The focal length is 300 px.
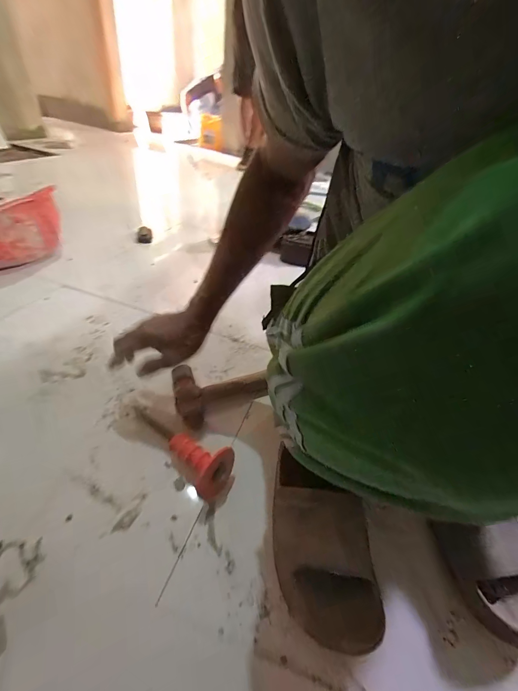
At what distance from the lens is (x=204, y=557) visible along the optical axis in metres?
0.379

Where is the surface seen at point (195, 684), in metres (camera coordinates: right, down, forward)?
(-0.063, 0.335, 0.295)

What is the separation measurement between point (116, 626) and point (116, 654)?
0.022 metres

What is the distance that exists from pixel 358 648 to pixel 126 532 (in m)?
0.297

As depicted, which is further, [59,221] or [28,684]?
[59,221]

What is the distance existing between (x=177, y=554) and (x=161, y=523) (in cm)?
4.5

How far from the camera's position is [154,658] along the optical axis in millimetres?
308

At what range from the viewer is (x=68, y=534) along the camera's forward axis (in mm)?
385

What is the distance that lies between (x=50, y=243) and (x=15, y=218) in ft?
0.364

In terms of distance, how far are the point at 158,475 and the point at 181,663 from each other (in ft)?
0.680

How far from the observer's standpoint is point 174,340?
1.441 ft

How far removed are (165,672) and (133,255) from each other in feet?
3.388

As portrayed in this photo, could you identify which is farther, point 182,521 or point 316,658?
point 182,521

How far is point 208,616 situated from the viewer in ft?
1.104

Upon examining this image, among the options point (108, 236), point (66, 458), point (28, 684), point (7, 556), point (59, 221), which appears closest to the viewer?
point (28, 684)

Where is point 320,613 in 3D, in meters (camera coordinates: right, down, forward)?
(0.066, 0.289, 0.322)

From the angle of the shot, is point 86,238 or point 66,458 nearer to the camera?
point 66,458

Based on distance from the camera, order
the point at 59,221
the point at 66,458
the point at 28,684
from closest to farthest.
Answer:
1. the point at 28,684
2. the point at 66,458
3. the point at 59,221

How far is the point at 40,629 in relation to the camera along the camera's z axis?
1.048ft

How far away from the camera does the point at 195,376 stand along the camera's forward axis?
62.0 centimetres

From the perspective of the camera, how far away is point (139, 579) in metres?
0.355

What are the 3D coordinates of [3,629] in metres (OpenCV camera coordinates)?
(-0.271, 0.301, 0.316)

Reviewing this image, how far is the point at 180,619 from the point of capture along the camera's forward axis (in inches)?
13.05
